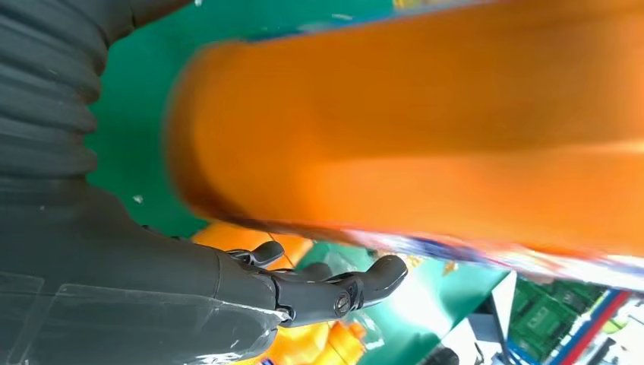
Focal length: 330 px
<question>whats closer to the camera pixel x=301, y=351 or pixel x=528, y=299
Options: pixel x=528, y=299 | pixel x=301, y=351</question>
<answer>pixel x=301, y=351</answer>
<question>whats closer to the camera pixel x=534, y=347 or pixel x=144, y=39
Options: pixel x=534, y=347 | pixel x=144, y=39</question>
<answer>pixel x=144, y=39</answer>
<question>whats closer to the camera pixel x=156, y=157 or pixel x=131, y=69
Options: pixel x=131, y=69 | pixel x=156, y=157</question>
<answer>pixel x=131, y=69</answer>
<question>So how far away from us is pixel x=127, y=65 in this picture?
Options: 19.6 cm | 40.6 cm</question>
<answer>19.6 cm</answer>
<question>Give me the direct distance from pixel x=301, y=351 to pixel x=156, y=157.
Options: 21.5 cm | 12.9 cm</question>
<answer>21.5 cm</answer>
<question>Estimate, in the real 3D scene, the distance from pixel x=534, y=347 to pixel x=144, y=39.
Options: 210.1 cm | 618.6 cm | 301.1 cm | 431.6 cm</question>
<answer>301.1 cm</answer>
